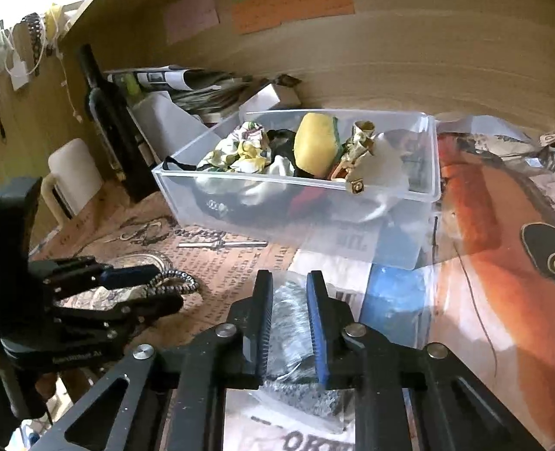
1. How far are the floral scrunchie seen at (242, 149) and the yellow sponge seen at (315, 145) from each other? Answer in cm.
Roughly 8.5 cm in a straight line.
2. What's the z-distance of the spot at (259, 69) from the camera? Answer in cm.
Maybe 39.8 cm.
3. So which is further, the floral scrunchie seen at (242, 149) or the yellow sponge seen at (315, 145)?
The floral scrunchie.
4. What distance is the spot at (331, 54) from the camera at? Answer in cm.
32.9 cm, roughly.
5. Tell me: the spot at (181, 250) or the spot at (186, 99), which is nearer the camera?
Pretty sure it's the spot at (181, 250).
